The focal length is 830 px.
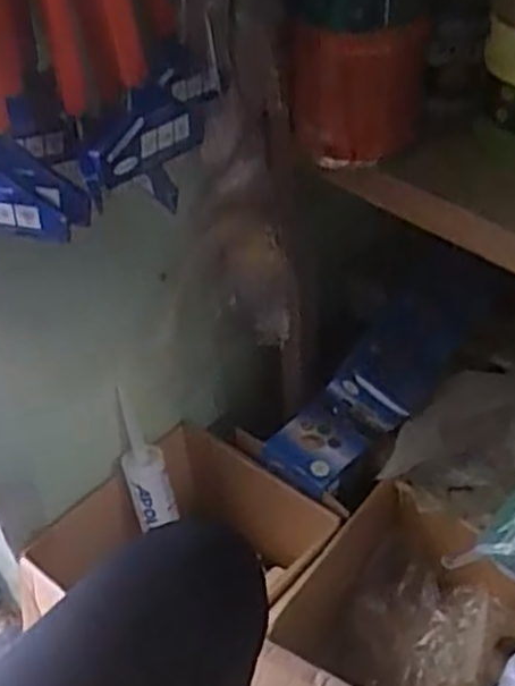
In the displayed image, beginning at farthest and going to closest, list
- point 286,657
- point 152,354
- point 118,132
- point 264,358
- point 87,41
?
1. point 264,358
2. point 152,354
3. point 286,657
4. point 87,41
5. point 118,132

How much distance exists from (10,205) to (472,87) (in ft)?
1.488

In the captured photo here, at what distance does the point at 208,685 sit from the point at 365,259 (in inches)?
22.33

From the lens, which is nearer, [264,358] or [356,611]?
[356,611]

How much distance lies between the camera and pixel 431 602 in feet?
3.112

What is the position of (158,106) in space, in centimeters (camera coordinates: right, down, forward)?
(-7.0, -16.2, 61.5)

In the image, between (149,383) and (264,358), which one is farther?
(264,358)

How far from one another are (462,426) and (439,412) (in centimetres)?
3.5

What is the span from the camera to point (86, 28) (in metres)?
0.640

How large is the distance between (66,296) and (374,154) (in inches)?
12.89

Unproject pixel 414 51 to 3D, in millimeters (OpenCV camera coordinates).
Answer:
(129, -235, 738)

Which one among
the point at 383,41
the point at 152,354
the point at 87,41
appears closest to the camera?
the point at 87,41

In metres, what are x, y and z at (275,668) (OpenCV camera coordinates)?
(0.017, 0.318, 0.776)

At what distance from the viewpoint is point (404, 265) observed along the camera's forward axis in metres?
1.000

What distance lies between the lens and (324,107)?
760mm

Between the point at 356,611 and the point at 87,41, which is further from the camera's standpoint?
the point at 356,611

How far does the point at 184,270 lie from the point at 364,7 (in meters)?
0.303

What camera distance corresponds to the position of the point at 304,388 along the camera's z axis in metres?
1.127

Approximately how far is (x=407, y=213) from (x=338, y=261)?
0.207 m

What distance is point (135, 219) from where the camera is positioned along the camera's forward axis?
0.814 meters

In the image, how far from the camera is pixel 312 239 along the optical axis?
0.981m

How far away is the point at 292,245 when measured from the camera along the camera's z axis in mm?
980

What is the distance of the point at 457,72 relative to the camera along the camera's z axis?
81.0 cm
